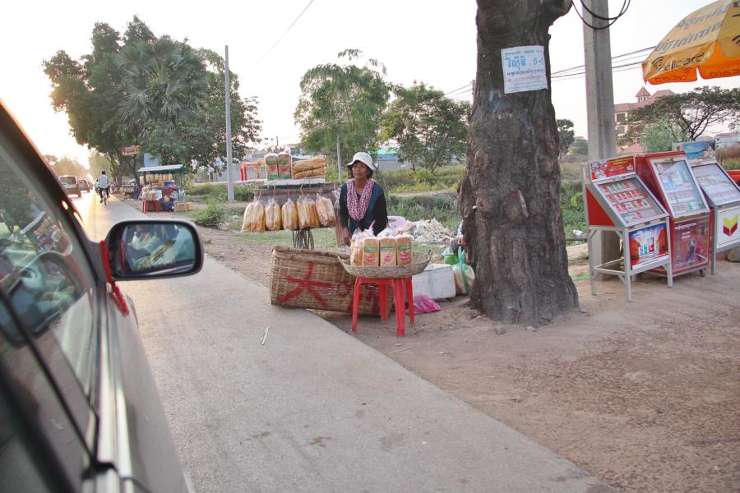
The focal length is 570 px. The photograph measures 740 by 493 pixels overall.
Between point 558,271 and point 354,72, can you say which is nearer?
point 558,271

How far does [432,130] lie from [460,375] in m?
31.4

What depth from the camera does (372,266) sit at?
4938 millimetres

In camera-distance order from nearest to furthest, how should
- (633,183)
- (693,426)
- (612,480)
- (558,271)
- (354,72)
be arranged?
(612,480)
(693,426)
(558,271)
(633,183)
(354,72)

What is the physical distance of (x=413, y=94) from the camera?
26.7 m

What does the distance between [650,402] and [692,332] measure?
1.67 m

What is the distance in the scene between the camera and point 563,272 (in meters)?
5.48

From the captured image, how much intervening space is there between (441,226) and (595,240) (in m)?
9.56

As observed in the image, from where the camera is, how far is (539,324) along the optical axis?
208 inches

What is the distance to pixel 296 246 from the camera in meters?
7.22

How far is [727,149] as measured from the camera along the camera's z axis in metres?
34.8

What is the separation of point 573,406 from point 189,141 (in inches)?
1166

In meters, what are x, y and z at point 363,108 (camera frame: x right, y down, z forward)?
(-0.24, -5.35, 22.12)

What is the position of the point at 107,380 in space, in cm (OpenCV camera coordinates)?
(-54, 27, 117)

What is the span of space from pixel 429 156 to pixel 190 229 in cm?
3427

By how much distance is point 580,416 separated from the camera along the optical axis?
3523 mm

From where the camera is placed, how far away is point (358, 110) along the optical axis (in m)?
22.2

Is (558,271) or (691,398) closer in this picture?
(691,398)

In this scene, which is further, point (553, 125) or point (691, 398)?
point (553, 125)

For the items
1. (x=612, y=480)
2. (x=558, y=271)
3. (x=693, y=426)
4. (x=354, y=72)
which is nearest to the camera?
(x=612, y=480)

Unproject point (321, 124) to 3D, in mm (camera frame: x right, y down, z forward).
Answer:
(-2028, -5061, 23766)

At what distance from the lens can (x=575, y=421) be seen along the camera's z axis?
3.46 metres

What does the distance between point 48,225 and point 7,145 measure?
23 centimetres
